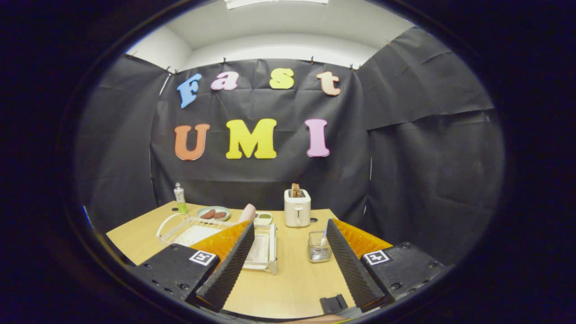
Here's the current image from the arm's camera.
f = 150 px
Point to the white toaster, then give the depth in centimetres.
(297, 207), 63.2 cm
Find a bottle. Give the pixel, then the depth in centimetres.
(179, 198), 60.5 cm
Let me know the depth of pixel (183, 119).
Around 81.5 cm.
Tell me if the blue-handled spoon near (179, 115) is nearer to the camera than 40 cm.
Not found.
